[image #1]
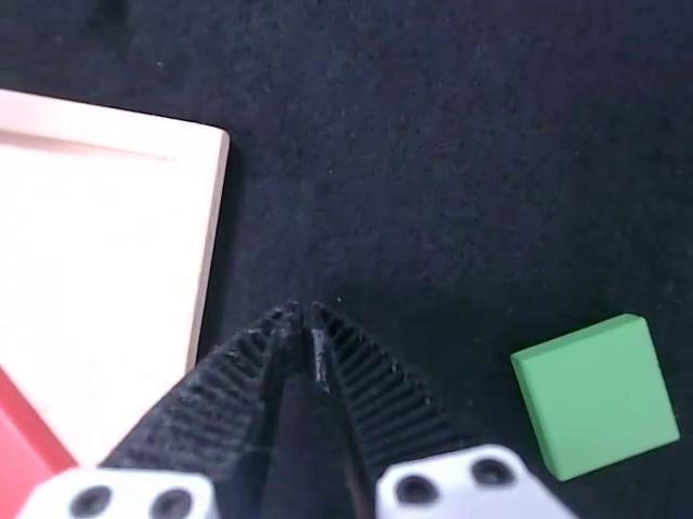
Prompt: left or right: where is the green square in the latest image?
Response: right

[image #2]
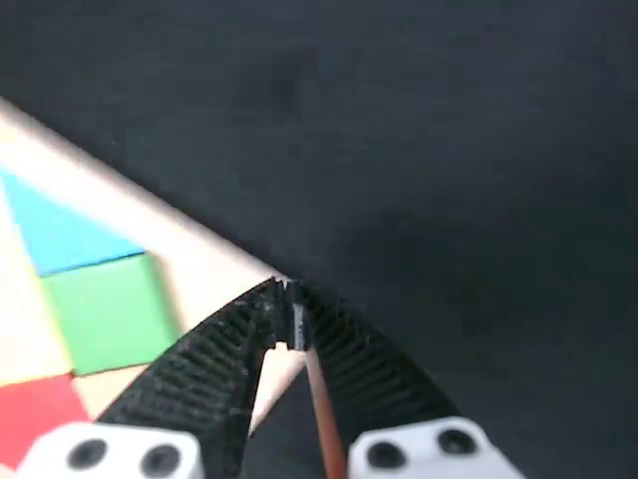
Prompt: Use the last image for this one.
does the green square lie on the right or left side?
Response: left

